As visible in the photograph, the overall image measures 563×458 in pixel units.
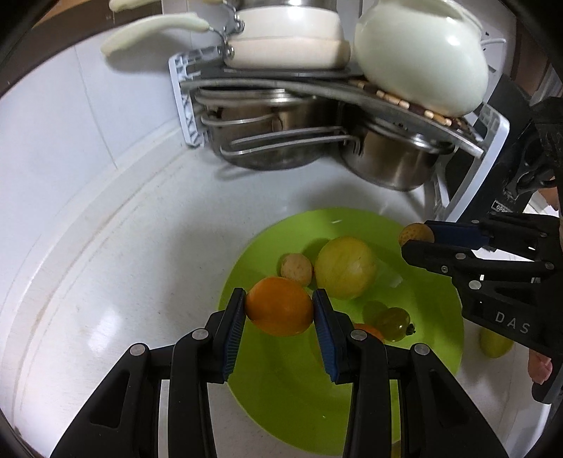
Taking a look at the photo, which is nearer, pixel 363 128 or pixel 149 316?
pixel 149 316

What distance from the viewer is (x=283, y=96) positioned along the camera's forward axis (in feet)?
0.613

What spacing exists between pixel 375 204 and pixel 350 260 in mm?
136

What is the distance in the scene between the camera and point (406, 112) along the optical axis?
0.145 metres

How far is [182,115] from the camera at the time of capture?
0.858 ft

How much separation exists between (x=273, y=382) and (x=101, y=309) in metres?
0.187

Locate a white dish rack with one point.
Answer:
(468, 197)

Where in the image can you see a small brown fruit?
[296, 269]

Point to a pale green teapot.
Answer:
(422, 60)

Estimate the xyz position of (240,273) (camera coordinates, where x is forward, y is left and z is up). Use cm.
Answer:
(17.1, 3.1, -2.8)

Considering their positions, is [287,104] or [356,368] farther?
[287,104]

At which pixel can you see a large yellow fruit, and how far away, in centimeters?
(345, 266), 14.5 centimeters

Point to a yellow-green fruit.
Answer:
(494, 343)

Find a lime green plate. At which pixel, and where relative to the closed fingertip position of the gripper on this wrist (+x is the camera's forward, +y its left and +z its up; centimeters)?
[281, 383], offset (-0.3, -0.2, -6.7)

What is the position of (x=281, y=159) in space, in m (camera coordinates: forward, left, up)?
(0.265, -0.003, 0.102)

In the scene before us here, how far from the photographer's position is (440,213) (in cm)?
21.5

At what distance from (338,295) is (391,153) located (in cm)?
18.5

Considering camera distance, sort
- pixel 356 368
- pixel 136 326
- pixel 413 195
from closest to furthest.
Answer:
pixel 356 368, pixel 136 326, pixel 413 195

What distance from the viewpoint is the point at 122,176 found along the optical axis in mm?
230

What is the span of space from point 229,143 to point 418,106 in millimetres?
188

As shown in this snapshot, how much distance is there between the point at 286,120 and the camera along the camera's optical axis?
0.214 m

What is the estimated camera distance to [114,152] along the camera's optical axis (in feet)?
0.700

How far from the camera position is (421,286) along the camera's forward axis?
0.558ft
